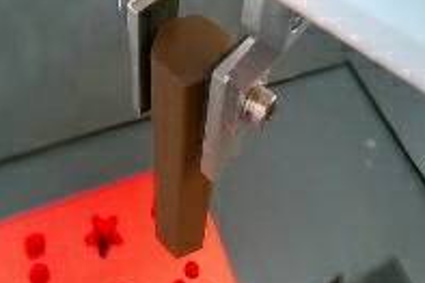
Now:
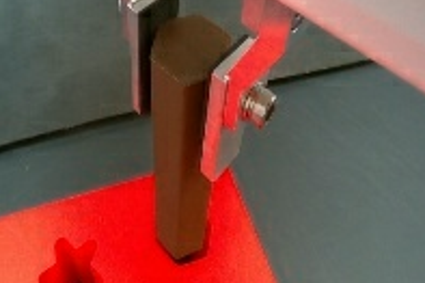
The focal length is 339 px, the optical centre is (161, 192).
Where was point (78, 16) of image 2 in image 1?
[91, 57]
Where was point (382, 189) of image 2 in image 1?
[292, 175]
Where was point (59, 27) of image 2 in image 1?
[77, 65]
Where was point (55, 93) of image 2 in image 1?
[74, 112]
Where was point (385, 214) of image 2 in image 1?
[292, 192]
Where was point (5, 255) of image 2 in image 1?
[63, 227]
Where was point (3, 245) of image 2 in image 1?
[60, 220]
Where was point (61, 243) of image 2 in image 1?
[95, 217]
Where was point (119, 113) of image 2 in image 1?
[119, 123]
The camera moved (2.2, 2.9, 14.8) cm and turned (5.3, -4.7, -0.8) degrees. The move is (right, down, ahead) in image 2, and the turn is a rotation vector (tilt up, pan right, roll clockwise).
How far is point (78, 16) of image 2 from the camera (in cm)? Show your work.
Same point in image 1: (91, 57)
Lens distortion: small, but non-square pixels can throw off triangulation
Estimated depth ≈ 30.4 cm
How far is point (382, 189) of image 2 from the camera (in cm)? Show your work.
Same point in image 1: (292, 175)
Lens distortion: small
Corrected for the turn = (292, 175) rotated by (-5.3, 4.7, 0.8) degrees = (325, 208)
Parallax in x = 325 - 382 = -57 px
Pixels from centre = 325 - 161 = 164 px
Depth = (focal length * move right - pixels from centre * move ahead) / parallax = (339 * 2.2 - 164 * 14.8) / (-57) = (745.8 - 2427.2) / (-57) = -1681.4 / (-57) = 29.5 cm
